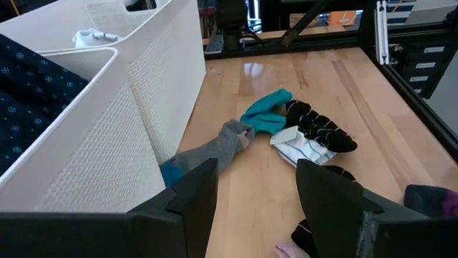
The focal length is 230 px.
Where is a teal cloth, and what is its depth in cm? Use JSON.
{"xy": [260, 117], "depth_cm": 46.7}
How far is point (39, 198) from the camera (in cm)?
14.4
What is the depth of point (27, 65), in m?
0.253
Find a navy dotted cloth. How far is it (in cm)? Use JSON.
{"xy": [40, 87], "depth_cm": 25.9}
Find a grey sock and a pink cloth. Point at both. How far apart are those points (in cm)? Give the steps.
Grey sock: at (236, 135), depth ≈ 41.3 cm
Pink cloth: at (287, 247), depth ≈ 27.6 cm
Difference in the image plane ≈ 14.4 cm
Depth difference = 41.3 - 27.6 = 13.7 cm
Distance = √(difference in the image plane² + depth difference²) = √(14.4² + 13.7²) = 19.9 cm
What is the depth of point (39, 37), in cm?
42.1
